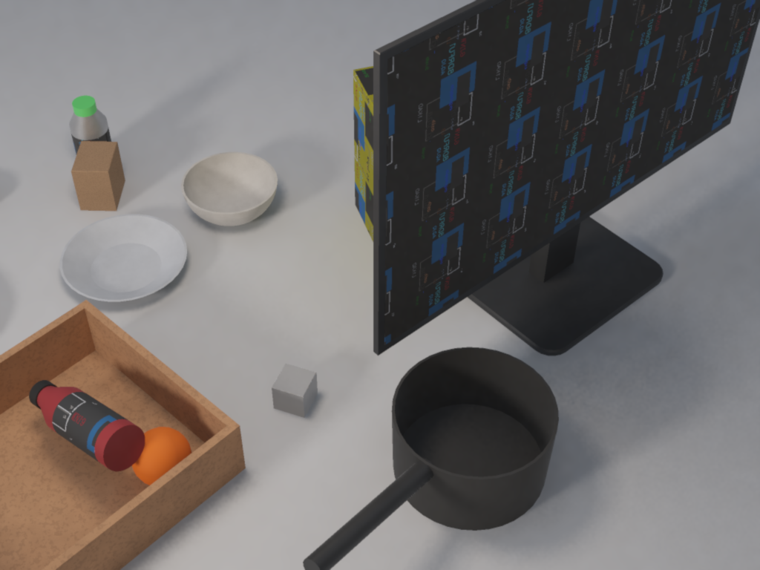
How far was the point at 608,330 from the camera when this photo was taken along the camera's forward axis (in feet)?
4.46

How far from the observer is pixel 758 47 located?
1780 mm

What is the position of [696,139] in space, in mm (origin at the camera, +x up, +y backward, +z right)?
(186, -1446, 404)

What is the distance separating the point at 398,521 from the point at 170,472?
23.9 centimetres

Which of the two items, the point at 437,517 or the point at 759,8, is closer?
the point at 437,517

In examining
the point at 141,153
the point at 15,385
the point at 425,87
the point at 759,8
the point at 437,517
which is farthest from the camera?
the point at 141,153

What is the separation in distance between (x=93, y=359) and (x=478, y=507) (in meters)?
0.49

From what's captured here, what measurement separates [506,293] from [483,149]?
308 millimetres

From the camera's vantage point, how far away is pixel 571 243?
4.564ft

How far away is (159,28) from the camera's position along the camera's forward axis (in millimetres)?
1809

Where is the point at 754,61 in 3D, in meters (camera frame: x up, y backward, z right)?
(0.345, -1.753, 0.579)

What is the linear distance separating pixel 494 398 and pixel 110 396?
433mm

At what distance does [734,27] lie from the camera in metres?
1.34

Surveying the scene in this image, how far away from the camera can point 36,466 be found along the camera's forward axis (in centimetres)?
121.5

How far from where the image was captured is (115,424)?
1.13 meters

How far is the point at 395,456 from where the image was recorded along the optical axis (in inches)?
46.16

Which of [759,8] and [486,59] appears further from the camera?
[759,8]
